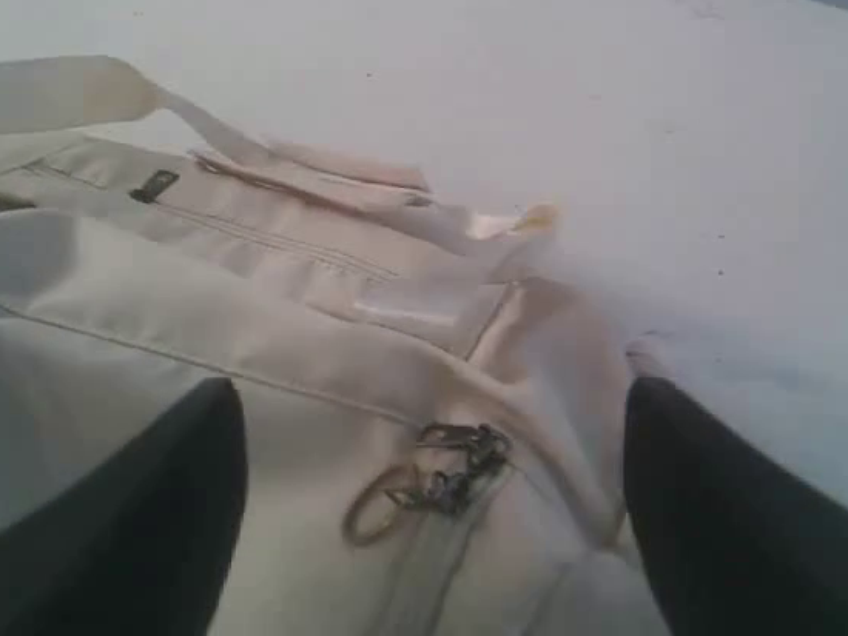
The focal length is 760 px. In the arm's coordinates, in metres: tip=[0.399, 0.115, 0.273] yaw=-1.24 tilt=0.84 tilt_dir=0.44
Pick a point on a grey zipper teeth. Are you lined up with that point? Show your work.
Grey zipper teeth: pixel (344, 259)
Where the gripper would land if lowered vertically: (479, 568)
Offset right in the picture ≈ -0.063 m
Offset up in the picture ≈ 0.137 m
Picture right, in the arm's axes = (cos(yaw), sin(yaw)) = (cos(-1.24), sin(-1.24)) = (0.325, -0.946)
Picture up, in the arm's axes = (-sin(yaw), cos(yaw)) = (0.946, 0.325)
Move = offset right · picture right + offset up · picture up = -0.063 · (0.325, -0.946) + 0.137 · (0.946, 0.325) = (0.109, 0.104) m
New position = tip + move = (0.399, 0.115) + (0.109, 0.104) = (0.508, 0.219) m
Length of the move = √(0.109² + 0.104²) = 0.151 m
Lined up (within 0.02 m)? 0.151 ≥ 0.02, so no
